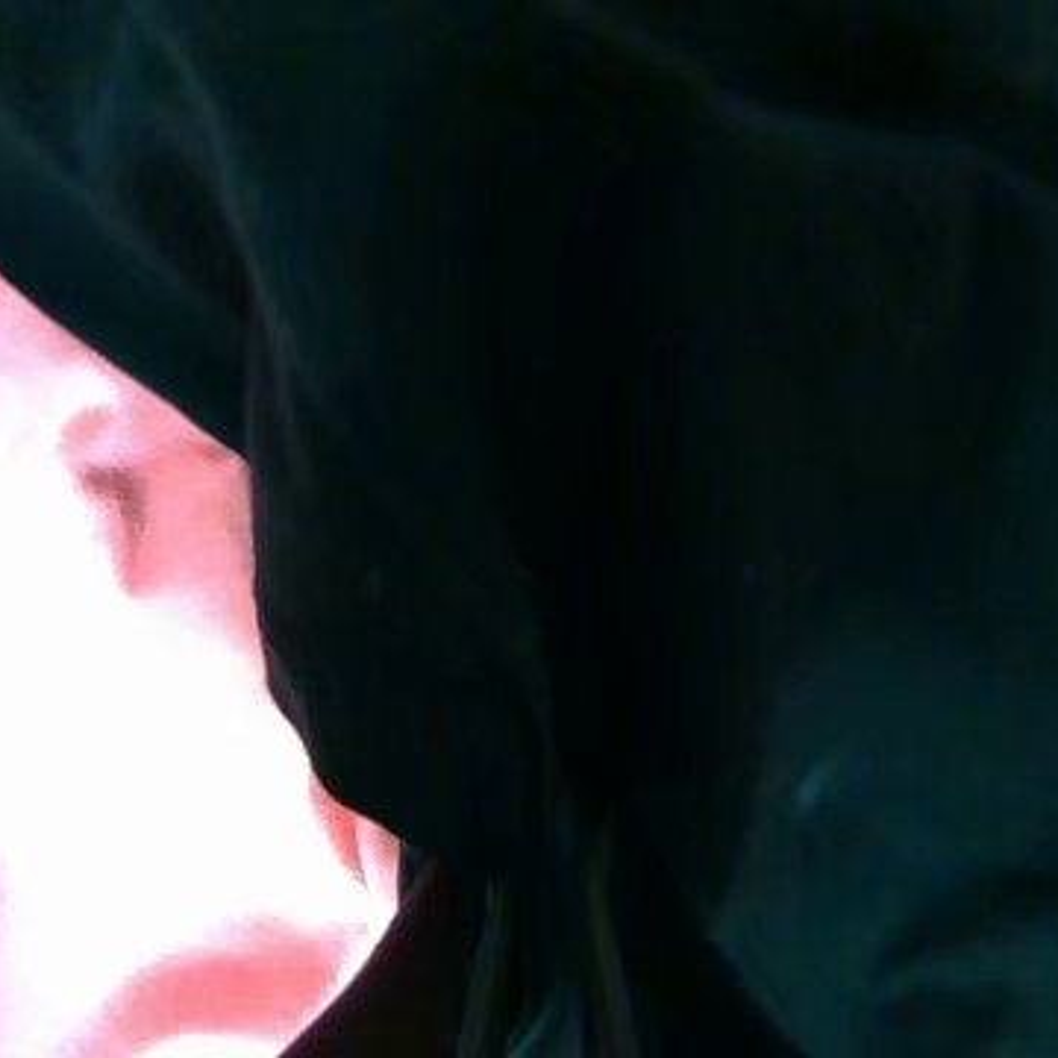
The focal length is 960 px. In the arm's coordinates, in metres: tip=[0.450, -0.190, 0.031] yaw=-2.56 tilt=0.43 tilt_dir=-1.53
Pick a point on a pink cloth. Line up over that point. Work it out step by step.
Pink cloth: at (74, 871)
Spot straight below the gripper: (489, 769)
Error right in the image ≈ -0.053 m
Error up in the image ≈ -0.012 m
Image right, in the arm's axes = (cos(yaw), sin(yaw)) = (cos(-2.56), sin(-2.56)) = (-0.836, -0.549)
Image up, in the arm's axes = (-sin(yaw), cos(yaw)) = (0.549, -0.836)
Move = error right * image right + error up * image up = -0.053 * (-0.836, -0.549) + (-0.012) * (0.549, -0.836) = (0.038, 0.039) m
Goal = tip + move = (0.450, -0.190) + (0.038, 0.039) = (0.488, -0.151) m
Length of the move = sqrt(0.038^2 + 0.039^2) = 0.054 m
Lined up before moving (within 0.02 m)? 0.054 >= 0.02, so no
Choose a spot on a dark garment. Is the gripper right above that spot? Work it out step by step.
Dark garment: at (839, 371)
Spot straight below the gripper: (489, 769)
Error right in the image ≈ 0.047 m
Error up in the image ≈ 0.053 m
Image right, in the arm's axes = (cos(yaw), sin(yaw)) = (cos(-2.56), sin(-2.56)) = (-0.836, -0.549)
Image up, in the arm's axes = (-sin(yaw), cos(yaw)) = (0.549, -0.836)
Move = error right * image right + error up * image up = 0.047 * (-0.836, -0.549) + 0.053 * (0.549, -0.836) = (-0.010, -0.070) m
Goal = tip + move = (0.450, -0.190) + (-0.010, -0.070) = (0.440, -0.260) m
Length of the move = sqrt((-0.010)^2 + (-0.070)^2) = 0.071 m
Lined up (within 0.02 m)? 0.071 >= 0.02, so no
